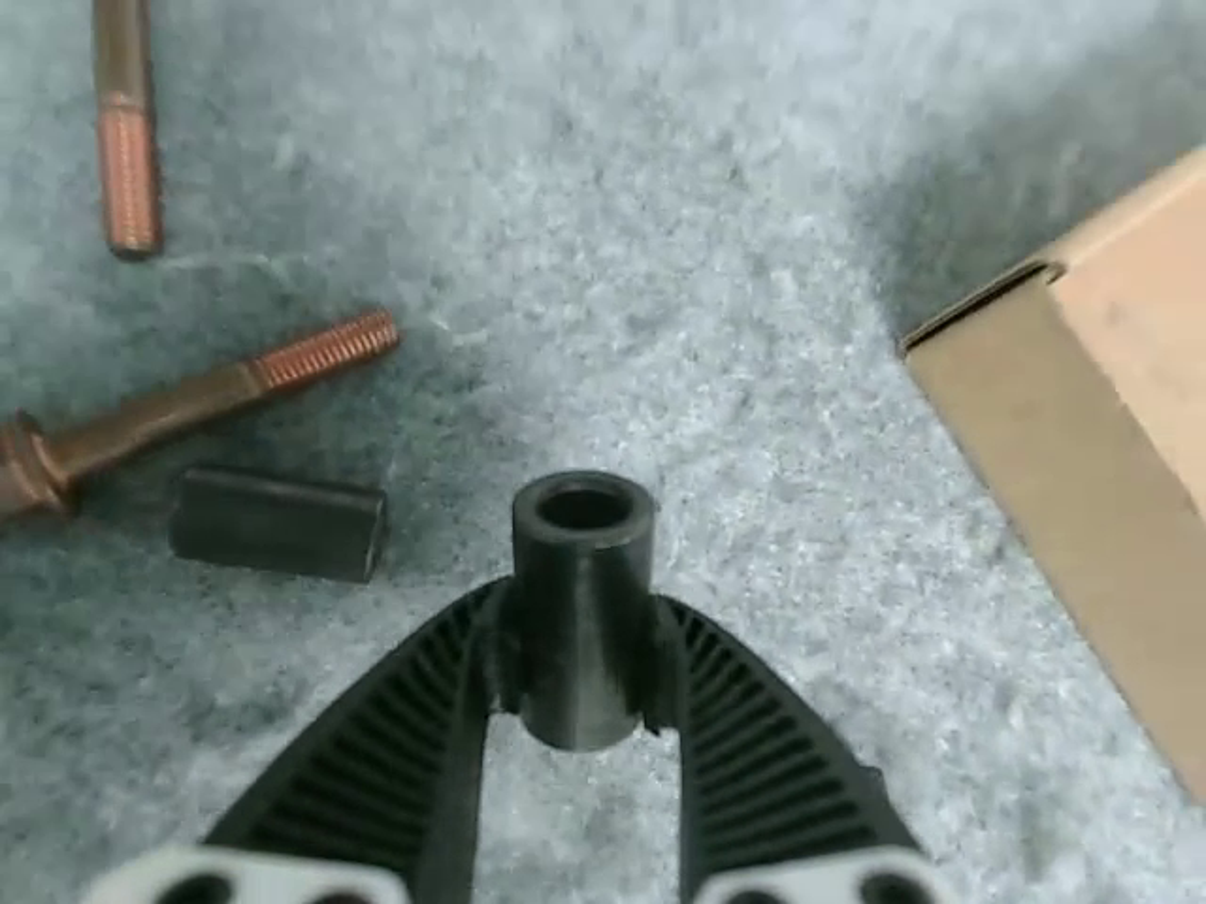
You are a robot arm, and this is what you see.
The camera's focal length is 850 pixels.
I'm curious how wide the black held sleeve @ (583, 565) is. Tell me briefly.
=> Width-wise, the black held sleeve @ (583, 565) comes in at 2.1 centimetres.
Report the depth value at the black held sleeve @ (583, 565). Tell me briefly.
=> The estimated depth of the black held sleeve @ (583, 565) from the camera is 10.7 centimetres.
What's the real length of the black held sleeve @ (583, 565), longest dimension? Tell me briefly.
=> The actual length of the black held sleeve @ (583, 565) is close to 3.9 centimetres.
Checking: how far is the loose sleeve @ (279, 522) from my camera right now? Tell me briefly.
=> From the lens, the loose sleeve @ (279, 522) is about 14.9 centimetres away.
